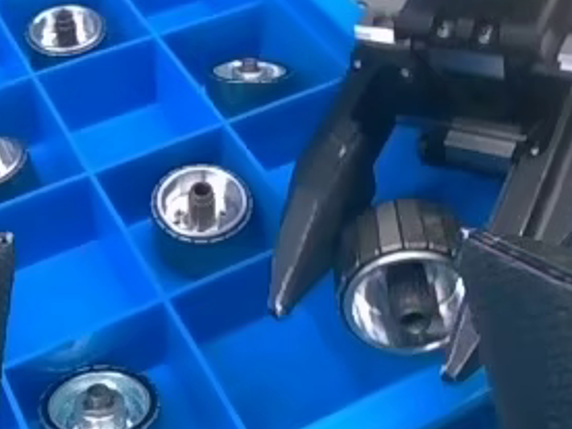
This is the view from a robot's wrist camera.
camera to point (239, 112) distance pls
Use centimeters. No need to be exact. ~32 cm
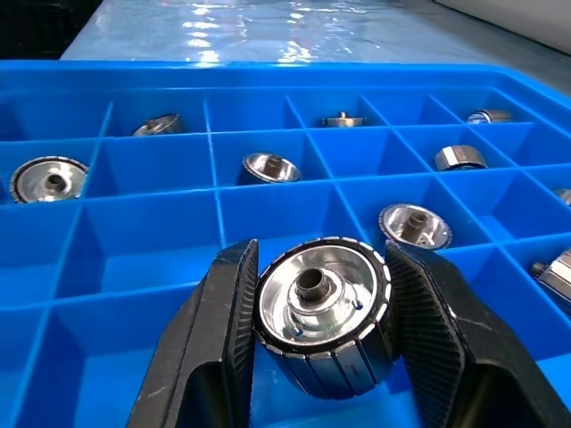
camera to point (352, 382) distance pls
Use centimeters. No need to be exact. ~8 cm
